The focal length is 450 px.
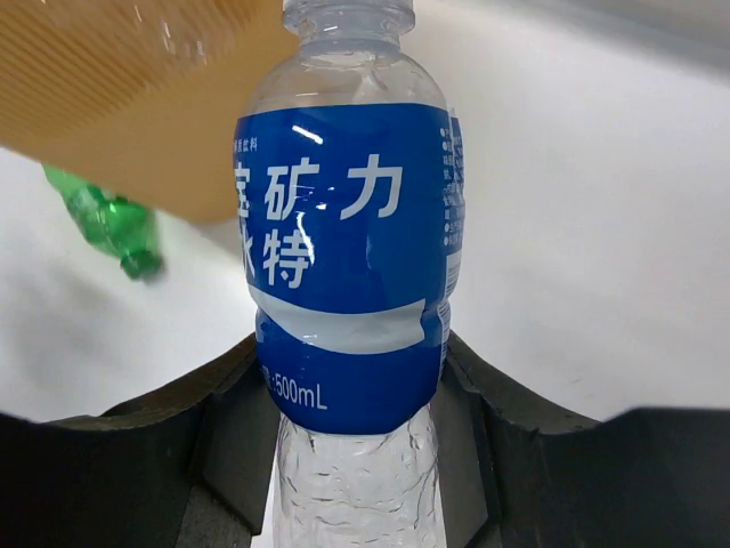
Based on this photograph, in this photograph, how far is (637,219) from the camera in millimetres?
374

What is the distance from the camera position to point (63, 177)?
0.441 meters

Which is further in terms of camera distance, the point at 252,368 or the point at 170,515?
the point at 252,368

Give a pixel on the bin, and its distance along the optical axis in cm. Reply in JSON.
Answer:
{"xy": [114, 80], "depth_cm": 23.3}

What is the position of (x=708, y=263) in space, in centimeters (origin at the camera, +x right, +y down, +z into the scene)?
(26.9, -0.6, 35.6)

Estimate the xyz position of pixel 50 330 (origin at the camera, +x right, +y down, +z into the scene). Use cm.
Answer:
(-34.2, 6.3, 46.6)

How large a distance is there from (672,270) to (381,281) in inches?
14.29

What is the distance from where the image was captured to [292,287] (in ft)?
0.296

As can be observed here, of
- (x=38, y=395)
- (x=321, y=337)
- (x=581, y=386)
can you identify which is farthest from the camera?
(x=38, y=395)

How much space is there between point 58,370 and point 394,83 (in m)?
0.510

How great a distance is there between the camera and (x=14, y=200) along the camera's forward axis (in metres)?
0.510

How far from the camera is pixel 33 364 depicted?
0.462 m

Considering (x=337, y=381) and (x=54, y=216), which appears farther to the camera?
(x=54, y=216)

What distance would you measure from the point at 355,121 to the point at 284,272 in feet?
0.106

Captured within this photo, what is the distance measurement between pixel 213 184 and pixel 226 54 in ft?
0.473

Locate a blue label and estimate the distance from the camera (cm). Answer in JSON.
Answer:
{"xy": [348, 251], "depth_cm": 8.7}

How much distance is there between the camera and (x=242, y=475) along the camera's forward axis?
9.5cm

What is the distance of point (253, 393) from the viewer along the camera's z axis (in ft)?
0.340

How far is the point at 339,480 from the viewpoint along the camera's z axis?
0.370ft
